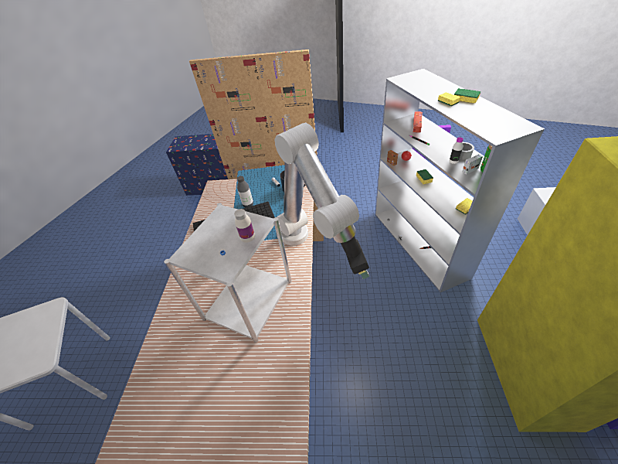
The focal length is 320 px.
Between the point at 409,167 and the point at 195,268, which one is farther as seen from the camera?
the point at 409,167

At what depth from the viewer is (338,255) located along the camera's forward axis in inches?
92.89

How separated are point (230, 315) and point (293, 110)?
1.141 m

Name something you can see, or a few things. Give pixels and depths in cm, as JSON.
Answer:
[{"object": "bottle", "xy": [244, 226], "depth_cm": 86.2}]

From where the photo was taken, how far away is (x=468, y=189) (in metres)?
1.525

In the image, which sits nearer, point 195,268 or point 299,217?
point 195,268

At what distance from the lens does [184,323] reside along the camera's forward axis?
1.112 metres

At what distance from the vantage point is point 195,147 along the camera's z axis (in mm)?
2688

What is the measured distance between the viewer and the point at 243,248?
0.891 meters

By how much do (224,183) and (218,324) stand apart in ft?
2.664

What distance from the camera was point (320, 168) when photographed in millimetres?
902

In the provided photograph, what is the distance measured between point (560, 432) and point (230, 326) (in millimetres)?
1636

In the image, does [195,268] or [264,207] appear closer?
[195,268]

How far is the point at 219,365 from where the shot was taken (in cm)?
99.9

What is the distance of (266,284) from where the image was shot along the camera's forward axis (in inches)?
46.41

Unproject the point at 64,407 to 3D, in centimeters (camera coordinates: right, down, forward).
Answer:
(-136.5, 97.7, 178.0)

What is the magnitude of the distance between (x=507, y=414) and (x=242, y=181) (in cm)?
170.4

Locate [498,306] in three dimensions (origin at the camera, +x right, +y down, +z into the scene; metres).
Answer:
(0.985, 0.387, 1.656)
